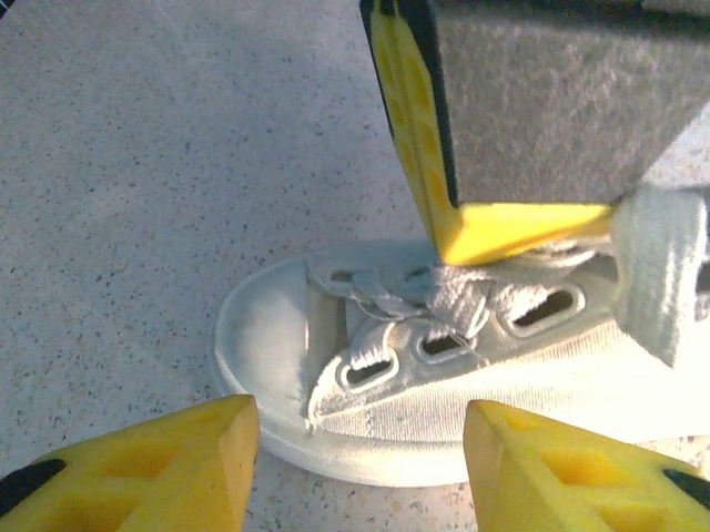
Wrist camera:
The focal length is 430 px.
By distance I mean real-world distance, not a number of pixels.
what is distance between the point at (531, 359) and the point at (687, 422) 6.4cm
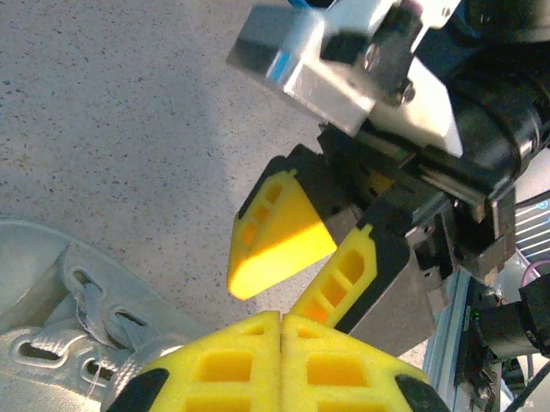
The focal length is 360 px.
what is distance between the point at (541, 118) and the point at (195, 94) 31.2cm
